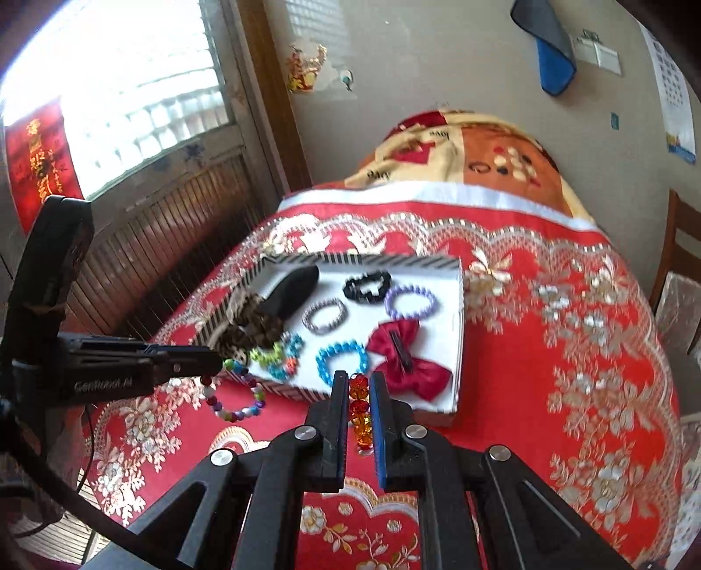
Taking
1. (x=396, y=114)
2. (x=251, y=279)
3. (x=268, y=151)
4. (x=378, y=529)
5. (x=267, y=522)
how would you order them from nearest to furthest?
(x=267, y=522) → (x=378, y=529) → (x=251, y=279) → (x=396, y=114) → (x=268, y=151)

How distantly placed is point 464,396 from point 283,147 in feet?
2.87

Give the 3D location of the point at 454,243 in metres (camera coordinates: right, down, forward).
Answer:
(0.164, -0.110, 0.409)

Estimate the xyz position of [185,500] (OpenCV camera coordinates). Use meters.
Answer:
(-0.044, 0.050, 0.048)

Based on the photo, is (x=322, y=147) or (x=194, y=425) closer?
(x=194, y=425)

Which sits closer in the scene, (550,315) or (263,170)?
(550,315)

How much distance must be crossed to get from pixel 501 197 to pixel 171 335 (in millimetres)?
640

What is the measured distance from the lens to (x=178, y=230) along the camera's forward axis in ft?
1.77

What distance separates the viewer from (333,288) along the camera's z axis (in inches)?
15.63

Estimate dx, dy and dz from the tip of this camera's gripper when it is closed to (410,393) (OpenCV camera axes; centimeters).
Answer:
(5.4, 4.2, 11.8)

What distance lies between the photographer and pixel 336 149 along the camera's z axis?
0.78 m

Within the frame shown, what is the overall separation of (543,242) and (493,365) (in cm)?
25.4

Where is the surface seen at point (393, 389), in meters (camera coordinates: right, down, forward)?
(0.038, 0.073, 0.244)

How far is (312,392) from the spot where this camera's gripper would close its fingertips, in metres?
0.12

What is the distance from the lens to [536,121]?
455mm

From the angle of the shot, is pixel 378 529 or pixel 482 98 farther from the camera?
pixel 482 98

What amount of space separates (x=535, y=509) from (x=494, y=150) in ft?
2.22

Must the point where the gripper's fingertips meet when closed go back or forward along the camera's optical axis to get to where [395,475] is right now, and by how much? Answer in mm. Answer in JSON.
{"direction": "back", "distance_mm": 65}

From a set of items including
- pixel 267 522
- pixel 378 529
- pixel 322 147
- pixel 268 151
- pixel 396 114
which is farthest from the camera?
pixel 322 147

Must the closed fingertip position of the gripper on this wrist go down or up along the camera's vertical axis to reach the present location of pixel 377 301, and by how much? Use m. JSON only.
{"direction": "up", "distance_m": 0.049}

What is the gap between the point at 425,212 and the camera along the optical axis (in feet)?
1.45

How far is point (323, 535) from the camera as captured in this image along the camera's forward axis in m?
0.17

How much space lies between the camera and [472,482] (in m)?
0.06

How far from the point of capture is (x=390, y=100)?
0.60 meters

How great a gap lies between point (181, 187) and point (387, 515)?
730 millimetres

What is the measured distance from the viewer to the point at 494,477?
0.06m

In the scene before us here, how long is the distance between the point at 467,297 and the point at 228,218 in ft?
2.17
